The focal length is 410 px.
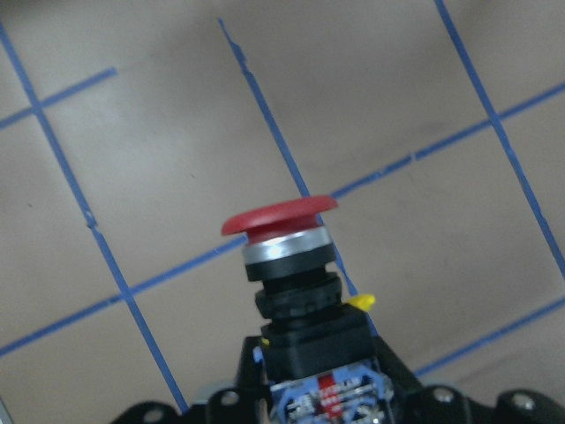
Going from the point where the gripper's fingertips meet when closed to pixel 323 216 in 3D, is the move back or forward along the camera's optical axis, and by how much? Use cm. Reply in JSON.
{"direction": "forward", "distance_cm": 32.4}

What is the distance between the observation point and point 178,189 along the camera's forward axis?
48.2cm

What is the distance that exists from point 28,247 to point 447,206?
495 millimetres

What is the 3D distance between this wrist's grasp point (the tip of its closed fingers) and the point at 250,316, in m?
0.335

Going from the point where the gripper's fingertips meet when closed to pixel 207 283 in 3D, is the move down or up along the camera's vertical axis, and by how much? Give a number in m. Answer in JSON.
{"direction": "down", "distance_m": 0.026}

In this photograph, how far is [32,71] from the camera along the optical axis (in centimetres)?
47.9

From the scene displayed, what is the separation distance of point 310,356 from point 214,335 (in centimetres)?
38.0

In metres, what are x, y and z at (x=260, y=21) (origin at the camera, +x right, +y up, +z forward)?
(-0.028, 0.224, 0.482)

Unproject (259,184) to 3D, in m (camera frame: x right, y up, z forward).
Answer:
(-0.029, 0.033, 0.483)

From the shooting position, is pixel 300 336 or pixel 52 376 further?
pixel 52 376

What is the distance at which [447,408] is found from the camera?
10.3 cm

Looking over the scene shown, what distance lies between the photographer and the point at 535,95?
0.487m

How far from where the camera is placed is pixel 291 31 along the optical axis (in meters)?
0.483

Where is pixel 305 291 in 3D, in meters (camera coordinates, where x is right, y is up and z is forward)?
(0.007, -0.027, 0.139)

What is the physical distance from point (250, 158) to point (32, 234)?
0.270 metres

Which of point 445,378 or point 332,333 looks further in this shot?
point 445,378

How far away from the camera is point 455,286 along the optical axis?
0.487 metres

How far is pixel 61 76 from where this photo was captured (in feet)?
1.571

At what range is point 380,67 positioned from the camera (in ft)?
1.588

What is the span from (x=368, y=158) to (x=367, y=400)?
1.300ft

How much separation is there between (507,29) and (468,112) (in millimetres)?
110

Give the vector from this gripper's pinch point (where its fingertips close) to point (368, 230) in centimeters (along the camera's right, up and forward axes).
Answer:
(8.8, 3.5, 32.5)

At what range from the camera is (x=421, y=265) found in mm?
487

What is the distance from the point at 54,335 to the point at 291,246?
1.501 ft
